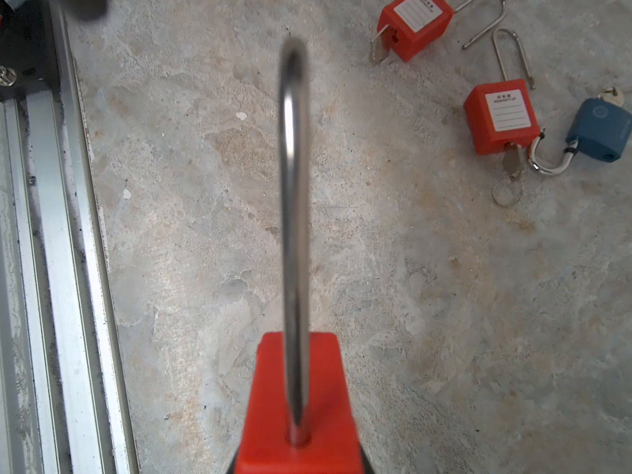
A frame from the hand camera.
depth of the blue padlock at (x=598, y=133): 0.241 m.
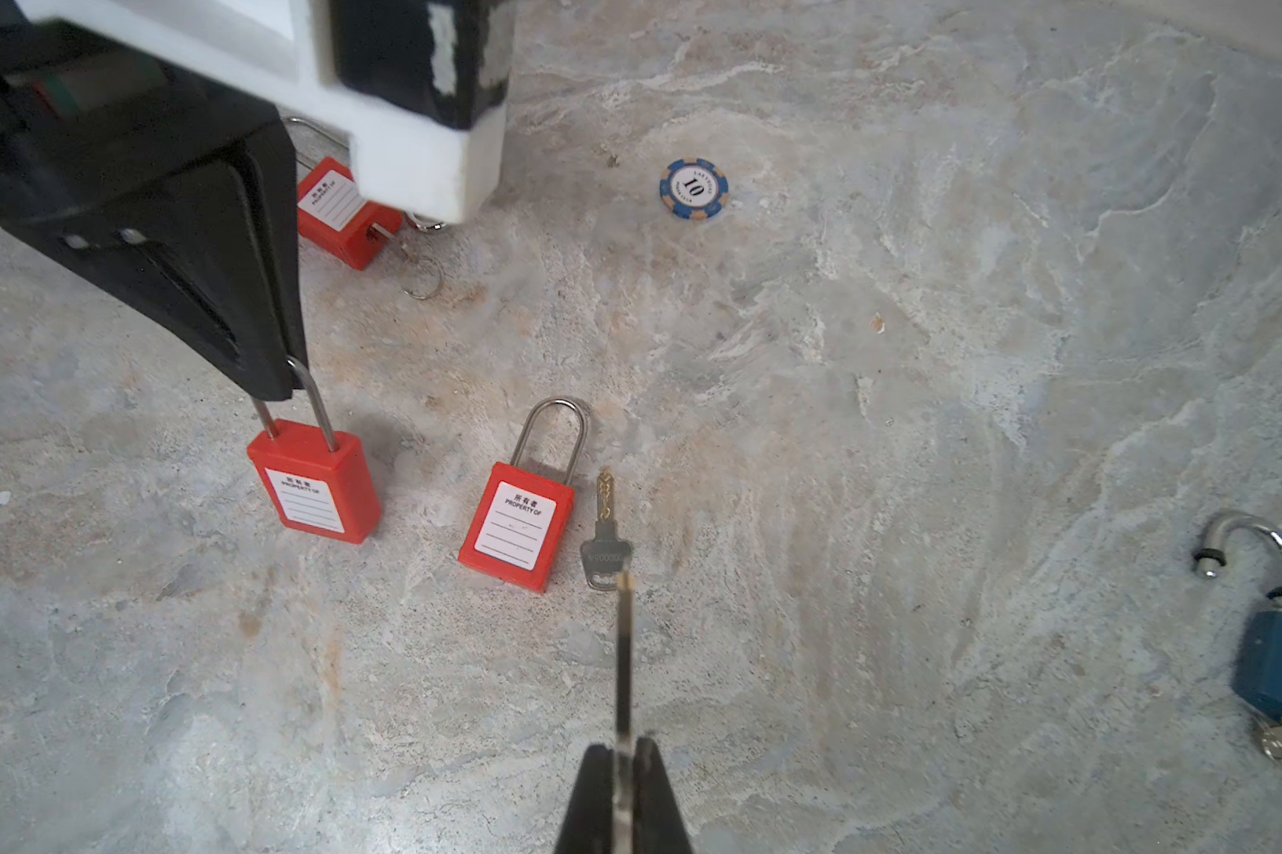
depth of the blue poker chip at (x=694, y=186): 0.309 m.
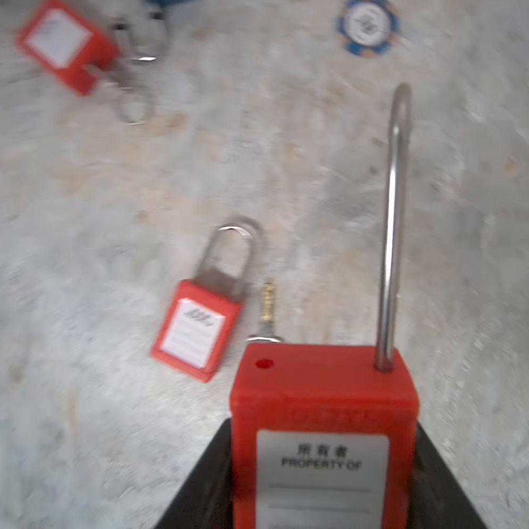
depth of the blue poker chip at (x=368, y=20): 0.240 m.
